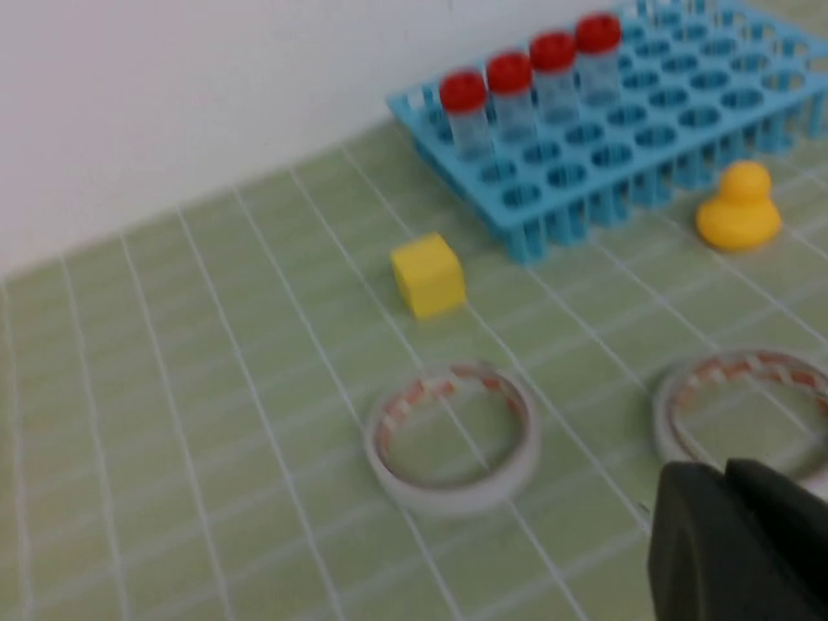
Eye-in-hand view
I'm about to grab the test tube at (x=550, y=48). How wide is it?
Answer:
Probably around 1.1 inches.
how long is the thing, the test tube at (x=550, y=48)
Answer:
Looks like 2.5 inches.
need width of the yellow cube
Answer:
I'd say 1.8 inches.
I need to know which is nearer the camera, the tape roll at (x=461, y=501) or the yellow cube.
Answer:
The tape roll is in front.
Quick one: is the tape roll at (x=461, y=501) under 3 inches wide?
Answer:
No.
